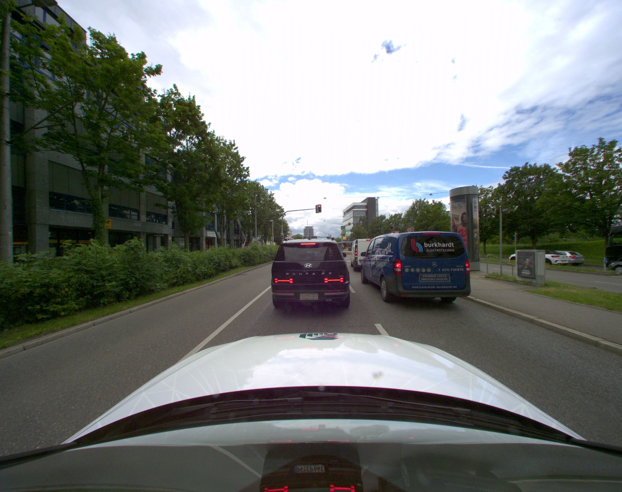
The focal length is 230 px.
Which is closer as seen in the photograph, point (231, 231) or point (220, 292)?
point (220, 292)

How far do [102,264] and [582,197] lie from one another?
35970mm

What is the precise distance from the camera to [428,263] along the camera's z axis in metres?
5.46

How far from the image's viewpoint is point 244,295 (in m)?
7.51

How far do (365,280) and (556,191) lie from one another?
91.6 feet

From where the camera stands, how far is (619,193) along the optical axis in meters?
19.7

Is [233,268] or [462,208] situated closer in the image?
[462,208]

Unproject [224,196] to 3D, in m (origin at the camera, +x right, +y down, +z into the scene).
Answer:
(-10.82, -5.59, 27.71)

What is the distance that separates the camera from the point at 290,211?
95.3ft

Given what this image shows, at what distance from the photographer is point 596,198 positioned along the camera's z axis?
20.5 m

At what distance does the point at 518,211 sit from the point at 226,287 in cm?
3919

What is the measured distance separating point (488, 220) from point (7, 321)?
41.6 m

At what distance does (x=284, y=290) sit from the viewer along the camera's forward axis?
5052 mm

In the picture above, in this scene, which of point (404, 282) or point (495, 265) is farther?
point (495, 265)

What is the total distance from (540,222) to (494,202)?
6437 mm

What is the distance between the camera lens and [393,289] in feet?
18.7

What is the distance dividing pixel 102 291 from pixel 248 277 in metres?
6.81

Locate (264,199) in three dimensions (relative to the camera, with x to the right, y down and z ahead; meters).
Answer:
(-10.41, -9.17, 47.42)

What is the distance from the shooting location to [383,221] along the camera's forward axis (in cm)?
6526

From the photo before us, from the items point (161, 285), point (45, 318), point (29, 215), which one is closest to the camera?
point (45, 318)

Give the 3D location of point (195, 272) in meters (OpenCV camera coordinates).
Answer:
(-5.37, 1.22, 10.45)

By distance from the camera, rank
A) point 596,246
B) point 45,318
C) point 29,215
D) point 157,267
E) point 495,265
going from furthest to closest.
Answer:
point 596,246
point 495,265
point 29,215
point 157,267
point 45,318

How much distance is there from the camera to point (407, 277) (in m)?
5.48
